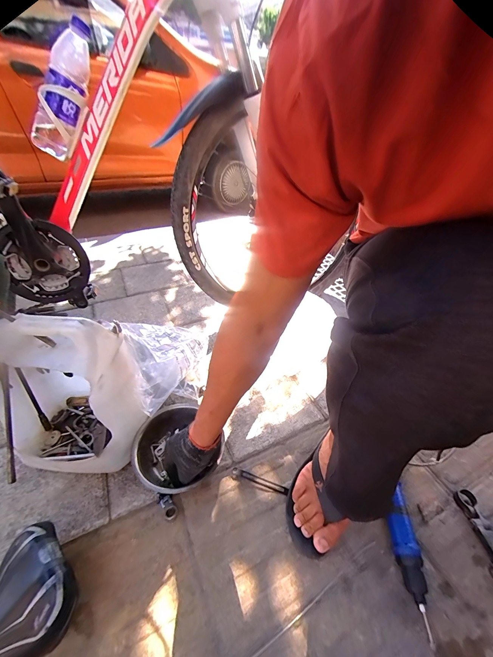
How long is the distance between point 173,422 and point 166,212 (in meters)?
2.395

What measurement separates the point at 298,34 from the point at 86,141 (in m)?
0.575

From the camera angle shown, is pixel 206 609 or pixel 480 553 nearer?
pixel 206 609

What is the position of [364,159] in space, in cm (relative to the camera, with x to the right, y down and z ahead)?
(7.7, -10.9, 17.3)

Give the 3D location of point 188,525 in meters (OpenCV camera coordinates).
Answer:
(-0.109, 0.369, 0.500)

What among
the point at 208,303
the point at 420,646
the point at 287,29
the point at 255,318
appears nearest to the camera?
the point at 287,29

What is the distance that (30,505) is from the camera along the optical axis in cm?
50.9

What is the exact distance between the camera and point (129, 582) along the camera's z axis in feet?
1.428

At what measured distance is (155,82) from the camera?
1672 mm

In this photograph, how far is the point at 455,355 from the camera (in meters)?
0.143

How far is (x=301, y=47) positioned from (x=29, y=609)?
62.8 cm

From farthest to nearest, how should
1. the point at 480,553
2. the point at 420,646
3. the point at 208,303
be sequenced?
the point at 208,303, the point at 480,553, the point at 420,646

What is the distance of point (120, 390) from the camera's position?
527mm

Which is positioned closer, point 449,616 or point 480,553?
point 449,616

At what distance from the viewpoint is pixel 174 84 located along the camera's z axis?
6.321 feet

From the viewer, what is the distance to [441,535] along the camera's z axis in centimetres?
49.4

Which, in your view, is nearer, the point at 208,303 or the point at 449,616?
the point at 449,616

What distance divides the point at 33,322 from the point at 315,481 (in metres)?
0.540

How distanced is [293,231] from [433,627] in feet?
2.007

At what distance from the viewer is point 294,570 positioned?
45.2cm

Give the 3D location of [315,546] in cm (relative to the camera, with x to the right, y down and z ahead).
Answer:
(11.9, 37.7, 46.2)

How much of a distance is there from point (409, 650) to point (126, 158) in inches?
88.72

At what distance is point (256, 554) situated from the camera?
467mm
